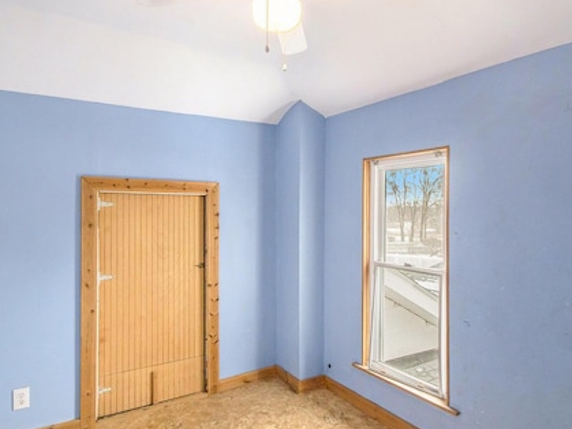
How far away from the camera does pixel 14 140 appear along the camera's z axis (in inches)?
105

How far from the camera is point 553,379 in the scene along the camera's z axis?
73.2 inches

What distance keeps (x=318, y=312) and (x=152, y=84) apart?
7.54 ft

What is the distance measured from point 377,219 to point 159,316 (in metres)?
1.93

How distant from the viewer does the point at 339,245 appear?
3.29 meters

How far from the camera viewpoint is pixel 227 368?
11.2 feet

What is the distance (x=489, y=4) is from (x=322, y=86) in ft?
4.50

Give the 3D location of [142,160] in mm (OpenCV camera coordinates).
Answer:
(-1109, -418, 3084)

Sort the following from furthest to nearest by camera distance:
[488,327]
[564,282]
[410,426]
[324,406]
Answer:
[324,406]
[410,426]
[488,327]
[564,282]

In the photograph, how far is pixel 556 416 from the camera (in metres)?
1.84

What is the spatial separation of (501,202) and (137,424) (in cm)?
292

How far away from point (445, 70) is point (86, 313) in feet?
9.65

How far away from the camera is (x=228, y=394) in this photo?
131 inches

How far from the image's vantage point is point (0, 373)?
2616 millimetres

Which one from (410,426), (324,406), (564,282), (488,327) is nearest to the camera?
(564,282)

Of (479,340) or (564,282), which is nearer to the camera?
(564,282)

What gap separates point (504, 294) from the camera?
6.85ft

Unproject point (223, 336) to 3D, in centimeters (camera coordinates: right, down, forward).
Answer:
(-54, 108, 341)

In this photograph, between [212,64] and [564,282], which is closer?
[564,282]

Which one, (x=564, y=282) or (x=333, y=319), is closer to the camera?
(x=564, y=282)

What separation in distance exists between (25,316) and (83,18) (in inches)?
76.7

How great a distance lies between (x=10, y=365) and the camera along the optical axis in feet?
8.67

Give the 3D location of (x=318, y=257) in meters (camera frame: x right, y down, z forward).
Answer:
(0.30, 0.39, 3.44)
